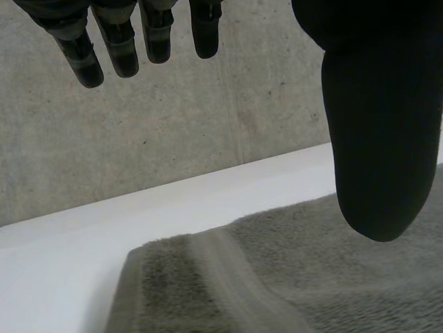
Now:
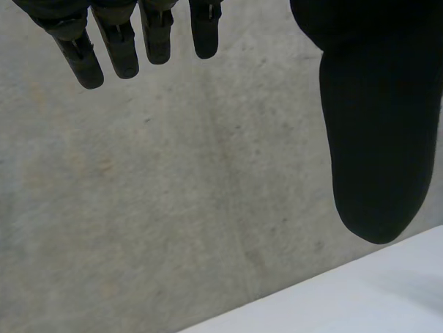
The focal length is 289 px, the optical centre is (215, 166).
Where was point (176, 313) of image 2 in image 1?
[163, 166]
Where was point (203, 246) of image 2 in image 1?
[194, 99]
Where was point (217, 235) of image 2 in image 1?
[209, 89]
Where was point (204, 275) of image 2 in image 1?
[194, 130]
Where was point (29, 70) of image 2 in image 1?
out of view
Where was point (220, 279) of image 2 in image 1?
[210, 137]
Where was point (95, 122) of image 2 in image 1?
out of view
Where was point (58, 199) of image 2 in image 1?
[32, 22]
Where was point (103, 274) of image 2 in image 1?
[85, 115]
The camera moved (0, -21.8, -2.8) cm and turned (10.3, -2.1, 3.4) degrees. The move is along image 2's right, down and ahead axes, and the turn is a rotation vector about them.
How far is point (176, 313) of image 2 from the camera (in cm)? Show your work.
Match in image 1: (163, 166)
Lens distortion: small
With the camera's turn undone = (163, 166) rotated by (-10.3, 2.1, -3.4) degrees = (175, 221)
Disparity in y = 221 − 313 = -92 px
Pixels from centre = 221 − 166 = 55 px
Depth = (focal length × move down − pixels from centre × move ahead) / disparity = (289 × (-21.8) − 55 × (-2.8)) / (-92) = (-6300.2 − (-154)) / (-92) = -6146.2 / (-92) = 66.8 cm
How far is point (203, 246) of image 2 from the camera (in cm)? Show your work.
Match in image 1: (194, 99)
Lens distortion: small
With the camera's turn undone = (194, 99) rotated by (-10.3, 2.1, -3.4) degrees = (203, 153)
Disparity in y = 153 − 246 = -93 px
Pixels from centre = 153 − 166 = -13 px
Depth = (focal length × move down − pixels from centre × move ahead) / disparity = (289 × (-21.8) − (-13) × (-2.8)) / (-93) = (-6300.2 − 36.4) / (-93) = -6336.6 / (-93) = 68.1 cm
